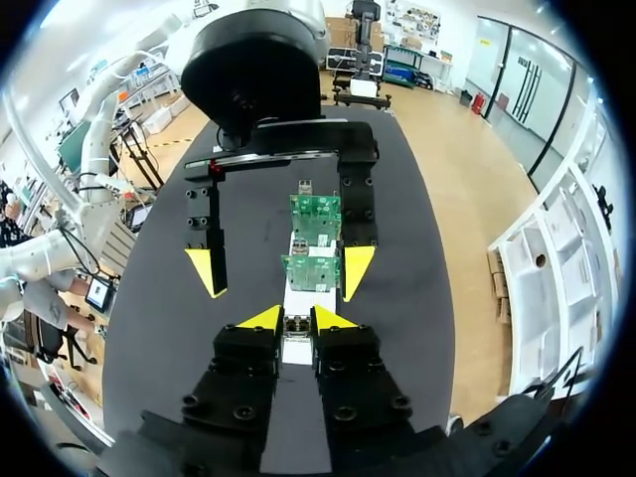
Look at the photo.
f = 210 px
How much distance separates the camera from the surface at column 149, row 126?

213 centimetres

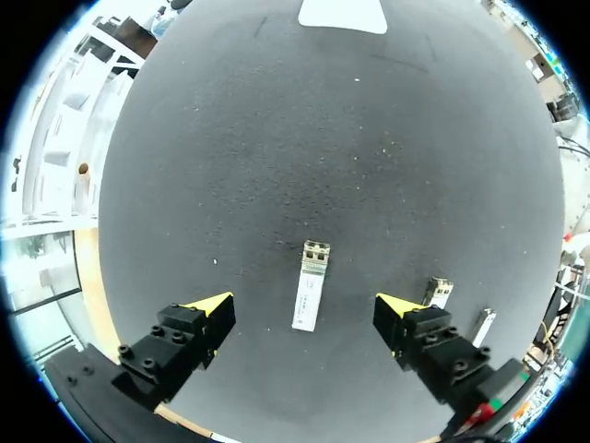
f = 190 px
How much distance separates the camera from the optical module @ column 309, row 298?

11 centimetres

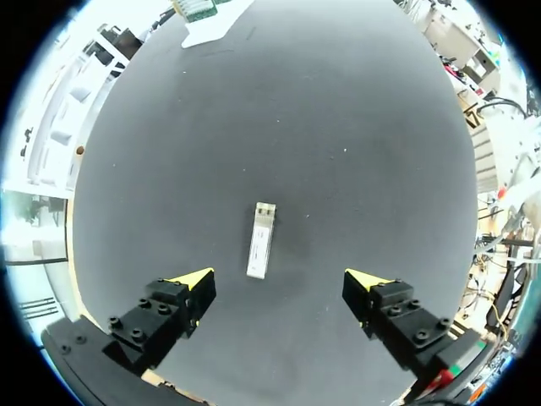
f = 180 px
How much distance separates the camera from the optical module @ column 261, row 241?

13 centimetres

